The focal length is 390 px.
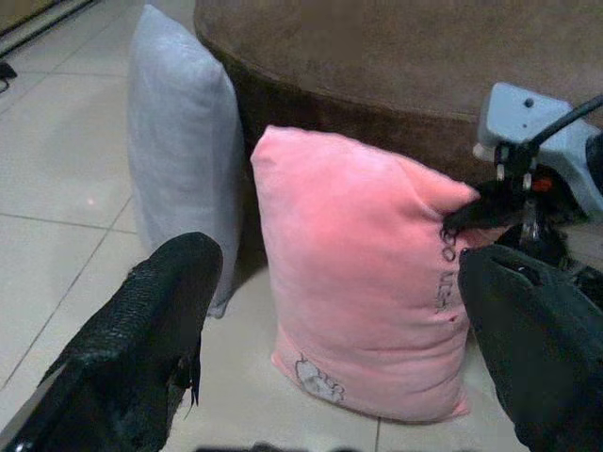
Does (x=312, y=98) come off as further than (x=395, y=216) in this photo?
Yes

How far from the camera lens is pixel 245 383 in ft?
1.913

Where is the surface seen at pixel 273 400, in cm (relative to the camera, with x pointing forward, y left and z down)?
(56.6, 5.0, 26.1)

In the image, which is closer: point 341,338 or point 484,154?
point 484,154

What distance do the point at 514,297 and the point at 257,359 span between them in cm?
57.7

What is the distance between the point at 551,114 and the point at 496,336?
0.708 ft

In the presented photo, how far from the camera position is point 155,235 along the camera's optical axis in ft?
1.843

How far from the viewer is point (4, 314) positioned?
69.0 centimetres

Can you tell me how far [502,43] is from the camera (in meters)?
0.359

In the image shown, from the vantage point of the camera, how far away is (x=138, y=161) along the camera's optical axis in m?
0.506

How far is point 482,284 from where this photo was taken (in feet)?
0.293

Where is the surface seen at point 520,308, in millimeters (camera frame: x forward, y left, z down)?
(76, -42, 17)

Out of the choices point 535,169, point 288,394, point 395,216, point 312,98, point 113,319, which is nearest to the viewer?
point 113,319

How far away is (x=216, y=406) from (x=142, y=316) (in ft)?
1.881

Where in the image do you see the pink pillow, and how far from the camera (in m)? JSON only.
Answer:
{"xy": [358, 272], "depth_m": 0.383}

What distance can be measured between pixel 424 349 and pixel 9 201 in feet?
3.110

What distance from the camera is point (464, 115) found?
0.363m

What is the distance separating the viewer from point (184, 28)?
485 millimetres
